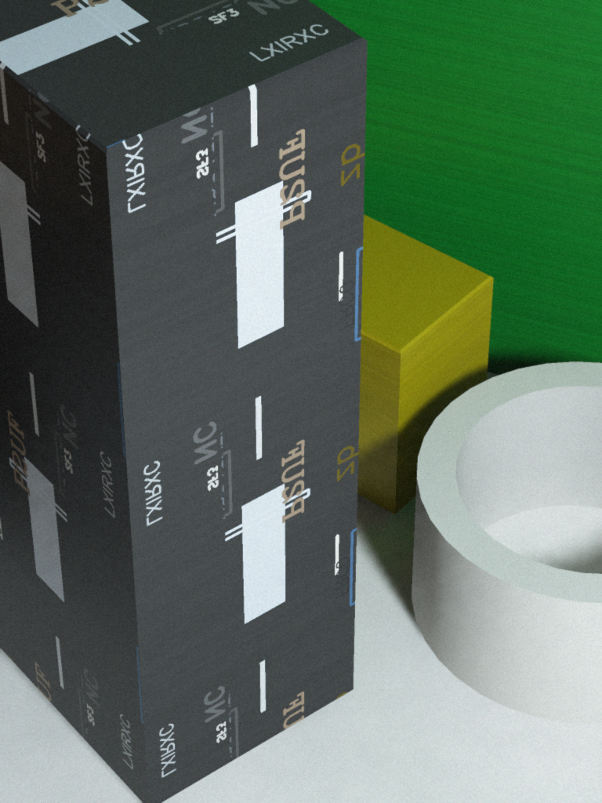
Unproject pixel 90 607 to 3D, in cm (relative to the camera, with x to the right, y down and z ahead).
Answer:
(-5.4, 5.2, 61.2)

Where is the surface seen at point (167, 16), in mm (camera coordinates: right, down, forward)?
(-30, -86, 535)

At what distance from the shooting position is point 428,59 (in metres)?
0.705

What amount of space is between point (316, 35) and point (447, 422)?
0.181 metres

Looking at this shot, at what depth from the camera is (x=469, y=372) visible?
0.721 m

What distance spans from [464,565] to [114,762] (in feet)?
0.354

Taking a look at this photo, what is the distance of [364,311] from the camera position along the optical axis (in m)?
0.693

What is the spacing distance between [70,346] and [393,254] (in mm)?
182

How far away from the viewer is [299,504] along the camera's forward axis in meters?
0.606

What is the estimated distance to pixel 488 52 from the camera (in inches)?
27.36

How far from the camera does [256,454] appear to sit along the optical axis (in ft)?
1.916

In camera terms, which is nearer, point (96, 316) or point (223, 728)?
point (96, 316)

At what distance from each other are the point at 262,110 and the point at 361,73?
1.08 inches

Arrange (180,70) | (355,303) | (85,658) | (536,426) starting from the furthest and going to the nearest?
1. (536,426)
2. (85,658)
3. (355,303)
4. (180,70)

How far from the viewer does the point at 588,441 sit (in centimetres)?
70.9

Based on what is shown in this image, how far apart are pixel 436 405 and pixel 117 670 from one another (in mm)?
148

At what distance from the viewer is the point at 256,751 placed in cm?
65.4

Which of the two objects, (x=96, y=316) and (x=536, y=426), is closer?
(x=96, y=316)

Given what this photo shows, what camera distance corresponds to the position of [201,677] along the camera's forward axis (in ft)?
2.035

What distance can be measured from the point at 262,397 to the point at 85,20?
0.330 ft

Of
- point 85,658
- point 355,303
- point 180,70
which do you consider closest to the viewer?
point 180,70

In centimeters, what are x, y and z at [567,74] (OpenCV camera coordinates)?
(7.7, -9.4, 68.9)
